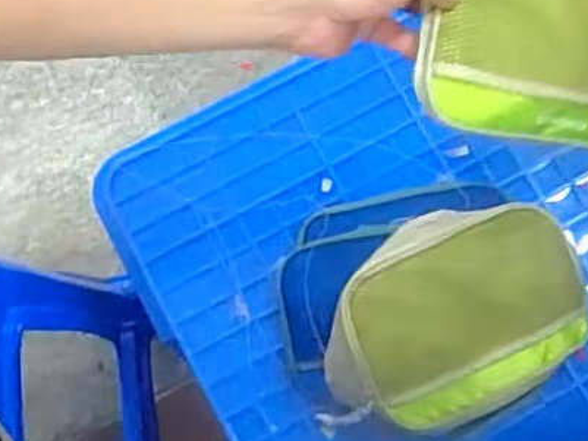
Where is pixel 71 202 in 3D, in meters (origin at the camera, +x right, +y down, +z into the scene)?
(-0.284, -0.023, 1.085)

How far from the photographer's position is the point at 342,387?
67.6 cm

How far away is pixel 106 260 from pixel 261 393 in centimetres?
45.4

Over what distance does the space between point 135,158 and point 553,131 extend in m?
0.372

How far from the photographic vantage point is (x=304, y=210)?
29.25 inches

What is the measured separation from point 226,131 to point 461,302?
10.09 inches

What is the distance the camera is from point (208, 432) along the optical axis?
103.9cm

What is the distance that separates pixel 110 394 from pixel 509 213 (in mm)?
592

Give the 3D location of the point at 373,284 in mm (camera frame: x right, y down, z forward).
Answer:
(62, 50, 659)

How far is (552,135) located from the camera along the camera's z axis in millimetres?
535

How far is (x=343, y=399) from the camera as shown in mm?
684

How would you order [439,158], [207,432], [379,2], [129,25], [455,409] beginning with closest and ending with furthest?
[129,25] < [379,2] < [455,409] < [439,158] < [207,432]

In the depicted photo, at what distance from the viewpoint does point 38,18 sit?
1.234 feet

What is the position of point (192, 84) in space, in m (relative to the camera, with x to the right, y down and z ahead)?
(-0.138, -0.186, 1.148)

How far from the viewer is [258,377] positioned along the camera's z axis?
2.325 feet

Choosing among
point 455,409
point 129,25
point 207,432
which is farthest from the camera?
point 207,432

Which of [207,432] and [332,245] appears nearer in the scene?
[332,245]

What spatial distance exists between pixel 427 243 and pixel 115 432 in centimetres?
55.0

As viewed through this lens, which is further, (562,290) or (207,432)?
(207,432)

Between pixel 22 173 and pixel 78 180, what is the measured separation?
0.073m

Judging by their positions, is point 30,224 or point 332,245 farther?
point 30,224

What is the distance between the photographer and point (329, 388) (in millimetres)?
695

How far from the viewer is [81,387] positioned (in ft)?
3.453
